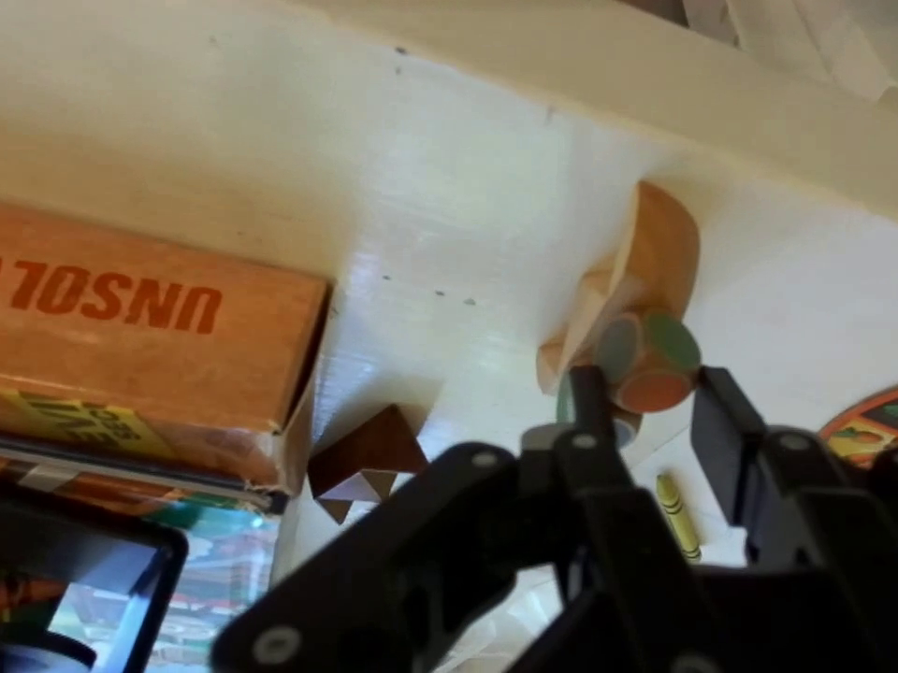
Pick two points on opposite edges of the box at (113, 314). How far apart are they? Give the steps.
Real span ~ 5.7 cm
Edge pixels: (84, 451), (131, 235)
Span in pixels = sqrt((131 - 84)**2 + (451 - 235)**2) = 221 px
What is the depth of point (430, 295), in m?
0.20
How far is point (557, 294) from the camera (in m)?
0.20
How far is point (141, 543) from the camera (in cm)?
17.9
